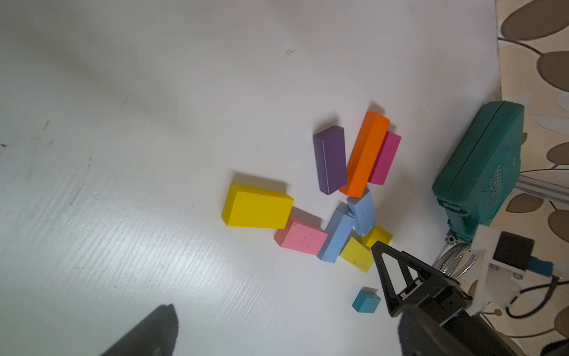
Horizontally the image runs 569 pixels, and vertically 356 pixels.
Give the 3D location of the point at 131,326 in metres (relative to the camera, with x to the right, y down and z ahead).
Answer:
(-0.124, 0.113, 0.186)

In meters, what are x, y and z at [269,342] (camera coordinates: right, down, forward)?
(-0.019, 0.200, 0.294)

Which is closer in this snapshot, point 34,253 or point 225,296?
point 34,253

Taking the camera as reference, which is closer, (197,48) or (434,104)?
(197,48)

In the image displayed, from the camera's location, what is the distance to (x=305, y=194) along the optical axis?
0.24 meters

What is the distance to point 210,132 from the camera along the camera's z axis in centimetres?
17.1

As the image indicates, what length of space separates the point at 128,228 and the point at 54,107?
0.257ft

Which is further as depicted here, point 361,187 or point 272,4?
point 361,187

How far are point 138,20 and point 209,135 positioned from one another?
70mm

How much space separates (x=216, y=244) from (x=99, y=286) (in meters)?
0.08

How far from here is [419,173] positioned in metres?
0.36

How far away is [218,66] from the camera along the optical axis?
16.0 cm

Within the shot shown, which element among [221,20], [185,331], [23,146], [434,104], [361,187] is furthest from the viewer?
[434,104]

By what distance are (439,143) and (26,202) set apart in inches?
18.21

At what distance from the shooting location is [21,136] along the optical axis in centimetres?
12.2

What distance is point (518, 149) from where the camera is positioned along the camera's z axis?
1.410 feet

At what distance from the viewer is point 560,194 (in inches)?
24.17

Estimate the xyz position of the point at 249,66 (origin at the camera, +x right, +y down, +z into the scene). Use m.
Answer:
(-0.025, -0.075, 0.171)

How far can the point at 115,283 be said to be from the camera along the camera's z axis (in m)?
0.17

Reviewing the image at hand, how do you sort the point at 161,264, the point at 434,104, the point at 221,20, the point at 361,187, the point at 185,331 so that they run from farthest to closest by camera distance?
the point at 434,104 → the point at 361,187 → the point at 185,331 → the point at 161,264 → the point at 221,20

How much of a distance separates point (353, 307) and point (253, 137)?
1.130ft

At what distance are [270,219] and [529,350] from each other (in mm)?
809

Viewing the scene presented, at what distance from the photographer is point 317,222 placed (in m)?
0.27
